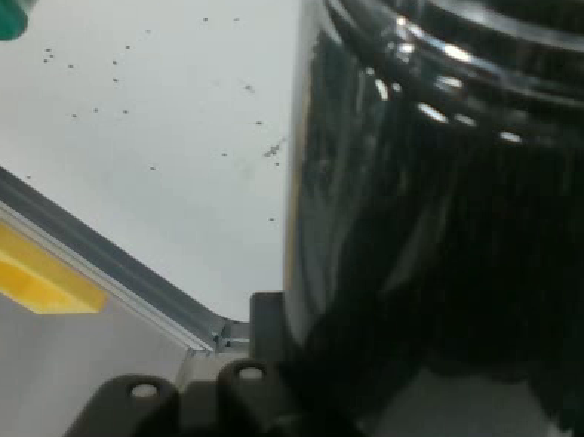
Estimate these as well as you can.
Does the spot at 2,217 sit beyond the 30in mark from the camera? Yes.
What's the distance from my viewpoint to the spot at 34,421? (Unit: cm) It's roughly 144.1cm from the lens.
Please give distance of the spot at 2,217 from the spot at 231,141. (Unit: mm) Approximately 490mm.
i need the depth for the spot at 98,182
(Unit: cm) 66.7cm from the camera.
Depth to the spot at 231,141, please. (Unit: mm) About 541mm from the camera.
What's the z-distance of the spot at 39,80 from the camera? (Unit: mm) The camera is 558mm from the spot at 39,80.
